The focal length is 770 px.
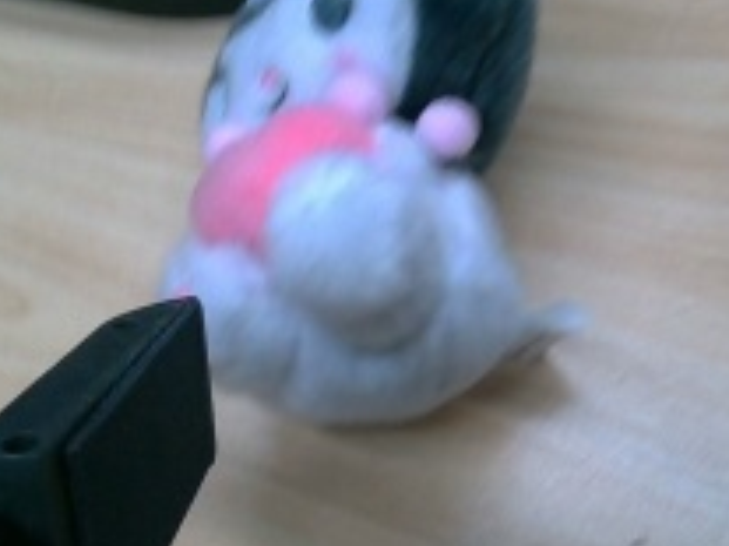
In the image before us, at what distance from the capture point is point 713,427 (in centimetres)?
13.1

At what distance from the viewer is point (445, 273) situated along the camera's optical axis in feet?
0.359

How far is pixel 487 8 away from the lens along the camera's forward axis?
0.133 metres

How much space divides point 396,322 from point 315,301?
0.011 m

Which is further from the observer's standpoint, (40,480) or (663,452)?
(663,452)

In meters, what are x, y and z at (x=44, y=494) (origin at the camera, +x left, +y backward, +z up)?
(0.026, -0.064, -0.018)

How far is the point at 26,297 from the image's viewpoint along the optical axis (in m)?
0.174

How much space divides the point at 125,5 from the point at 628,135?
0.146m

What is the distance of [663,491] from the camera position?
12.6 cm

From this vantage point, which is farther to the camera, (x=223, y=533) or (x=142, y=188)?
(x=142, y=188)

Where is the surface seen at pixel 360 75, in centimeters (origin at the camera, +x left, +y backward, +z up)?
(0.0, -12.8, 3.2)

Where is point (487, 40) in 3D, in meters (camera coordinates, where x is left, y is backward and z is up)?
(-0.022, -0.133, 0.040)

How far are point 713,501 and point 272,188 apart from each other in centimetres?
8.9

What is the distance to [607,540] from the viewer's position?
12.3 cm

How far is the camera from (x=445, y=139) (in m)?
0.125

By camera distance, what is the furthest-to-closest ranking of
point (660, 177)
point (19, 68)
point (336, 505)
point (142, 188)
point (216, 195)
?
point (19, 68) > point (142, 188) > point (660, 177) > point (336, 505) > point (216, 195)

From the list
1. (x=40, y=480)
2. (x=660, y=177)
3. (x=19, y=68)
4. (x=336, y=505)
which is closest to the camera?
(x=40, y=480)

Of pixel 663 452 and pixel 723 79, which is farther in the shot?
pixel 723 79

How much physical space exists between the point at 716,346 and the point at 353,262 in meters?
0.082

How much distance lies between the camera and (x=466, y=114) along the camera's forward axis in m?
0.129

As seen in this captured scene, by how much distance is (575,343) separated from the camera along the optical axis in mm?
146

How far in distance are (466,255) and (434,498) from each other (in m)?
0.047

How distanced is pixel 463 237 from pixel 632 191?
0.234ft
